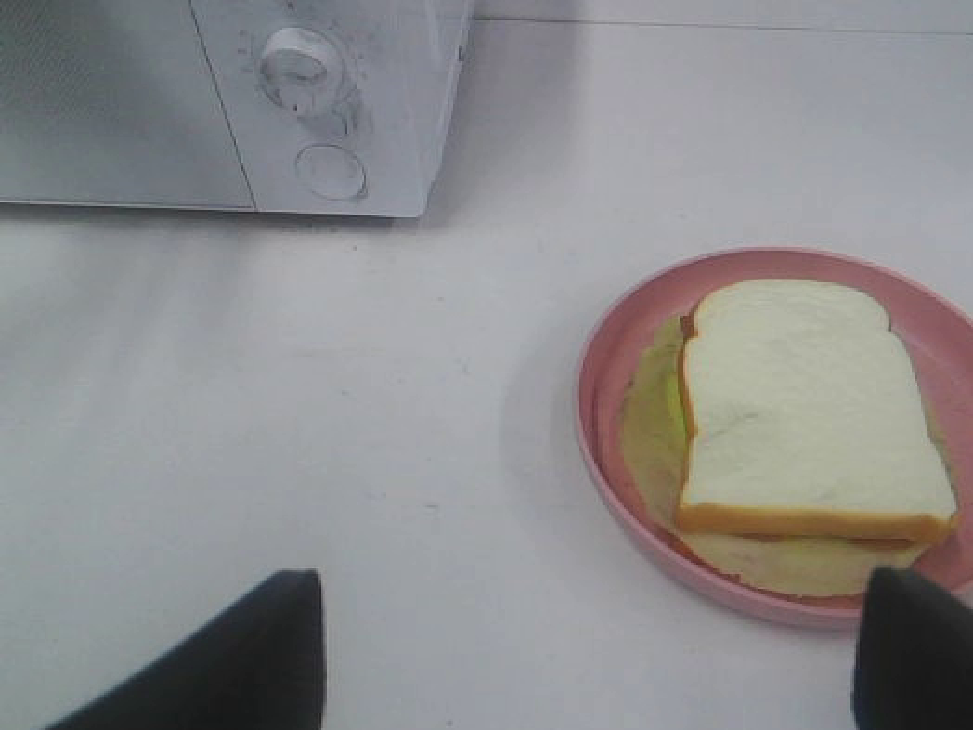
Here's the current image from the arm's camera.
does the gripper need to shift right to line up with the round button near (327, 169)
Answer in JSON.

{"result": false}

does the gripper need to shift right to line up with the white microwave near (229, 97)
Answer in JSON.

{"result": false}

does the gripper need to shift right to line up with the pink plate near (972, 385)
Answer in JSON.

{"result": true}

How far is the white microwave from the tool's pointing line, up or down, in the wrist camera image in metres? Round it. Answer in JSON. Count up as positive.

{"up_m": 0.05}

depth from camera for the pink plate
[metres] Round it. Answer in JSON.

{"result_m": 0.46}

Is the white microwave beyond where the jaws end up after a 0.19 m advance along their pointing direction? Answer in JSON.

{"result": true}

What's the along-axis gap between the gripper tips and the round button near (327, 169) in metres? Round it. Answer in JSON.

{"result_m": 0.41}

